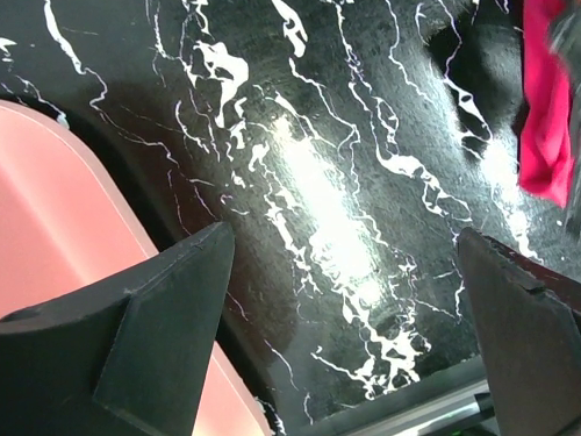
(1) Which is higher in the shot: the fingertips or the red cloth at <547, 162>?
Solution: The red cloth at <547, 162>
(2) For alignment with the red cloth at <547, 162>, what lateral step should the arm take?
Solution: Right by 133 millimetres
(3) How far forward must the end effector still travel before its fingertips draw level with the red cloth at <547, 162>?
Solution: 123 millimetres
